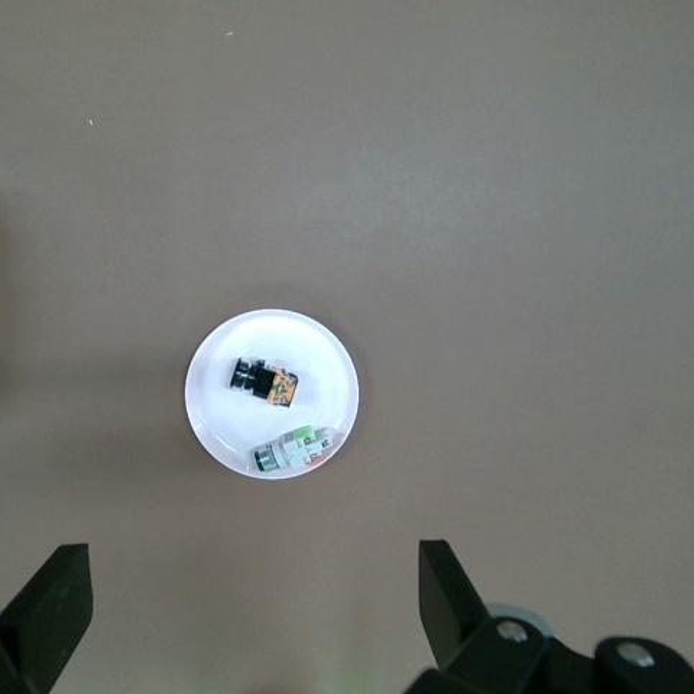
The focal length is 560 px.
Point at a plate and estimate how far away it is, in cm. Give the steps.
Pixel: (232, 420)
Opposite edges: (185, 394), (357, 394)
Size in pixels = 357 - 185 = 172 px
True size ≈ 18.5 cm
Depth = focal length × true size / size in pixels = 560 × 18.5 / 172 = 60.2 cm
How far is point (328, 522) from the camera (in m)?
0.635
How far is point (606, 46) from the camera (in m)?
0.561
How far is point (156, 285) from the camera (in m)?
0.598
